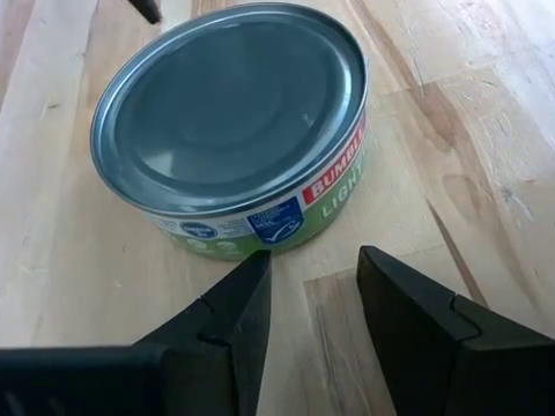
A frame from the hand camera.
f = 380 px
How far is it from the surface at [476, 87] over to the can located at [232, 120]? Just about 91 millimetres.
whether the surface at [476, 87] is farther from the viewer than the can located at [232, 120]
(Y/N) Y.
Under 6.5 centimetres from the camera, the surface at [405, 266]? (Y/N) N.
